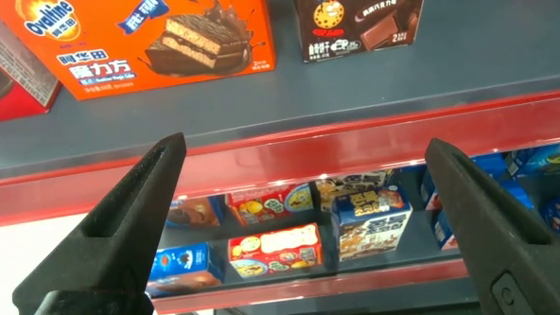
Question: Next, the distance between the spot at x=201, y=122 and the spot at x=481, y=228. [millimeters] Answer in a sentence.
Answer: The segment joining the spot at x=201, y=122 and the spot at x=481, y=228 has a length of 189 mm.

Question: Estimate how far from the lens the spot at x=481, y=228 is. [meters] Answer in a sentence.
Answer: From the viewpoint of this photo, the spot at x=481, y=228 is 0.088 m away.

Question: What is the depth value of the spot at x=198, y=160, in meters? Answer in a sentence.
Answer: The spot at x=198, y=160 lies at roughly 0.224 m from the camera.

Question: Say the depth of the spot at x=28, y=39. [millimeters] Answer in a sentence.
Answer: Relative to the camera, the spot at x=28, y=39 sits at a depth of 220 mm.

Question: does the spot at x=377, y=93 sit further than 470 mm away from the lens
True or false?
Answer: false

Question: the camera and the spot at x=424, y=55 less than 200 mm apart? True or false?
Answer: false

